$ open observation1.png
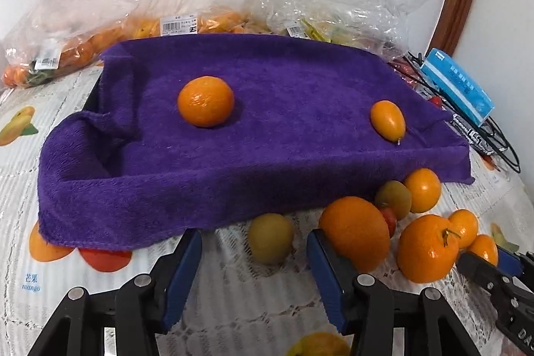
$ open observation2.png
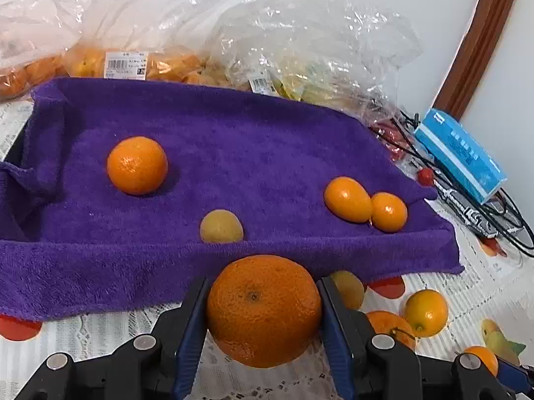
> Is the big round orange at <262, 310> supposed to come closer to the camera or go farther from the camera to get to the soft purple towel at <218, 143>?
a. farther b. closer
a
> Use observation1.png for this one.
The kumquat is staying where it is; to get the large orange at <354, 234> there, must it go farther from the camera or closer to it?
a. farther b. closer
a
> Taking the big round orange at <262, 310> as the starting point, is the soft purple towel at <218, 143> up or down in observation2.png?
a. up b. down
a
